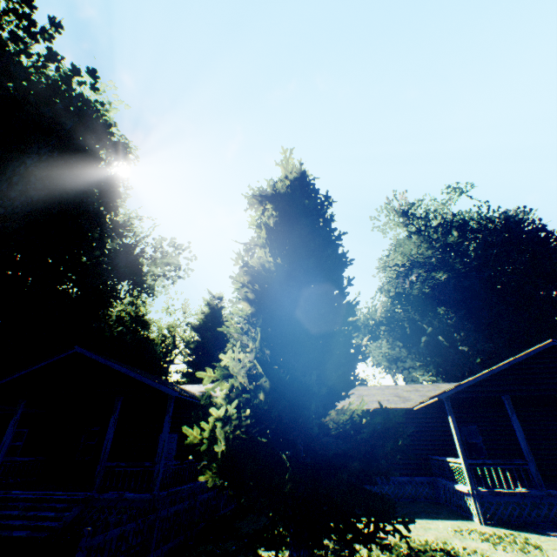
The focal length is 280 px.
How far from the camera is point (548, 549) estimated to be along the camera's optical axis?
8.10 m

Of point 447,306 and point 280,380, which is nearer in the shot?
point 280,380

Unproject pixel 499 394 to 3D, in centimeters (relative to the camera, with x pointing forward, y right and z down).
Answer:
(1253, 997, 523)

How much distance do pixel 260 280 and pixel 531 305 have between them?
32.7 m

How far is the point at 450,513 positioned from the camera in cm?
1227

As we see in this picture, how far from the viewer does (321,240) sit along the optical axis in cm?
984

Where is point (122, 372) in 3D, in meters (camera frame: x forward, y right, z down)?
(12.33, -6.92, 4.14)

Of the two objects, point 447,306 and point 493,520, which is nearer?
point 493,520

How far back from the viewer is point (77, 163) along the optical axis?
19.5 m

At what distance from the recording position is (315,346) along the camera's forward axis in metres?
7.96

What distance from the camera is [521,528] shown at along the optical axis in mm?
10094

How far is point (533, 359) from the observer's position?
13.0m

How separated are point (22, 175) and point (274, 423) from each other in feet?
74.4

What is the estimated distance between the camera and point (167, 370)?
123 feet

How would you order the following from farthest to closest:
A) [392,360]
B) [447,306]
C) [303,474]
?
[392,360], [447,306], [303,474]

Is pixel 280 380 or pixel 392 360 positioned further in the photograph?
pixel 392 360

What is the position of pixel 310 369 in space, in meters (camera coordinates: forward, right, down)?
(7.92, 0.90, 2.59)

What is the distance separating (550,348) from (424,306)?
601 inches

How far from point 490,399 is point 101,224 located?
2640cm

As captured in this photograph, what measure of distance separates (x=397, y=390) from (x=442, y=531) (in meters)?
11.1

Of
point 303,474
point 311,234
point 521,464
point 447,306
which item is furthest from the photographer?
point 447,306

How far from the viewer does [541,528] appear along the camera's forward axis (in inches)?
395

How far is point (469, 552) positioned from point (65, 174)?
2773 cm
